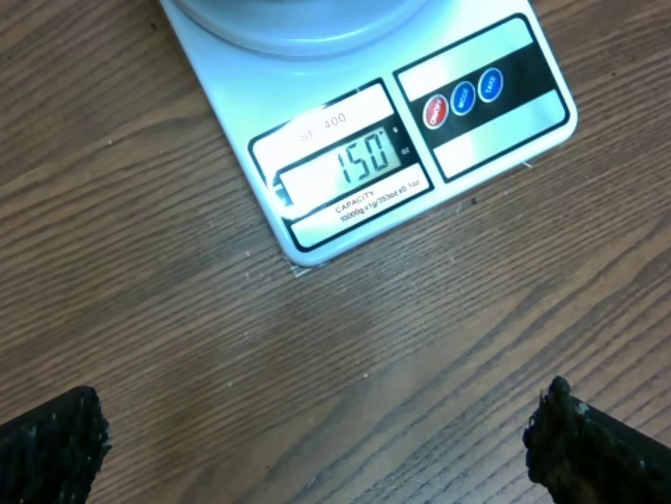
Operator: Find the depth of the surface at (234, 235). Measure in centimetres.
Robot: Close to 21.7cm.
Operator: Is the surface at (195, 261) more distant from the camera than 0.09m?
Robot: Yes
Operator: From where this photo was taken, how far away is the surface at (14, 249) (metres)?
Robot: Roughly 0.212m from the viewpoint.
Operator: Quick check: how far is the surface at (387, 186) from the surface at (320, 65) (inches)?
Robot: Best guess: 2.5in.
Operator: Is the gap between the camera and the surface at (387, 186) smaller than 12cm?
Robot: No
